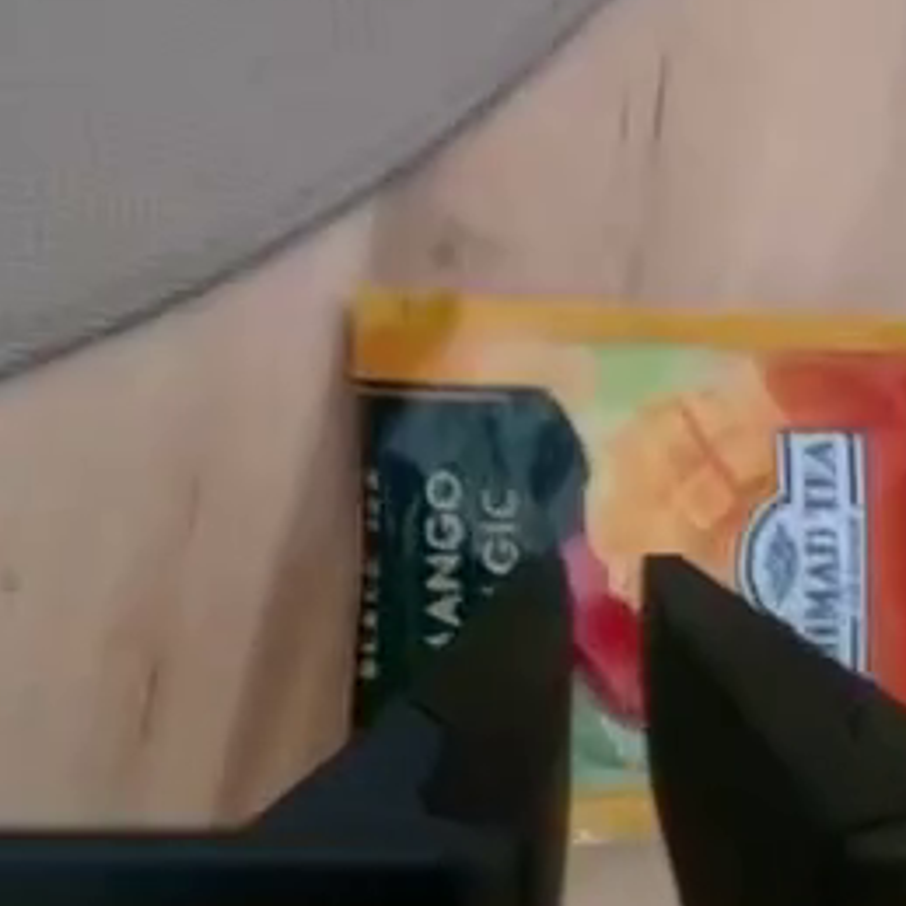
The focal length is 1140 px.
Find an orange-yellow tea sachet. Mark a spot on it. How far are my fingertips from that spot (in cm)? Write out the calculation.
Where the fingertips would meet: pixel (611, 614), depth ≈ 11.0 cm
Orange-yellow tea sachet: pixel (603, 435), depth ≈ 13.7 cm
Forward = object depth - fingertip depth = 13.7 - 11.0 = 2.7 cm
Right of the fingertips ≈ 0.2 cm
Down from the fingertips ≈ -1.7 cm
Total distance = √(forward² + right² + down²) = √(2.7² + 0.2² + (-1.7)²) = 3.2 cm
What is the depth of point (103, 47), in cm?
12.6
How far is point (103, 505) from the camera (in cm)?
12.3
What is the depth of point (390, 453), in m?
0.13
